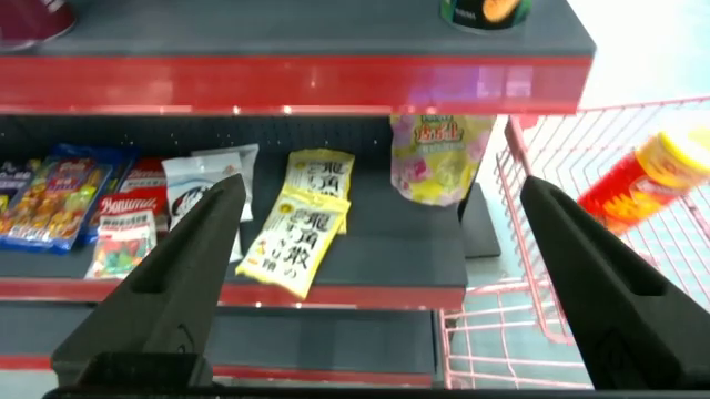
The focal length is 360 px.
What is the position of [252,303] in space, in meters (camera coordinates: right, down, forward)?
(-0.167, 0.172, 0.617)

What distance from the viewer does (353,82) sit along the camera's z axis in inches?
10.27

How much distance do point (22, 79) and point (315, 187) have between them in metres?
0.455

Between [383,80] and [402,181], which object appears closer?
[383,80]

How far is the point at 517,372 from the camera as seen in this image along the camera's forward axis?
0.982 m

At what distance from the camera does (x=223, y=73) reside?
0.860 feet

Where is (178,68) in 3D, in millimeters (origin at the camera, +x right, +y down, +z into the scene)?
(-125, -96, 262)

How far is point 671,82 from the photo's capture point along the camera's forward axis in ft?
5.887

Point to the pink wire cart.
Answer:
(516,155)

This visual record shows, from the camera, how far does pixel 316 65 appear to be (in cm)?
25.6

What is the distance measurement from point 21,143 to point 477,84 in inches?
37.05

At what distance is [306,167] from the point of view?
71.7 centimetres

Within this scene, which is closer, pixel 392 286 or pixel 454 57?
pixel 454 57

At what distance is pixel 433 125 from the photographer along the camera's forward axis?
599mm

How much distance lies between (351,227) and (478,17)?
1.479 feet

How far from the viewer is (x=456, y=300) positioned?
601 millimetres

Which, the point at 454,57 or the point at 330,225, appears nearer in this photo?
the point at 454,57

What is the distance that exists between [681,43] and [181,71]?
2.661 meters
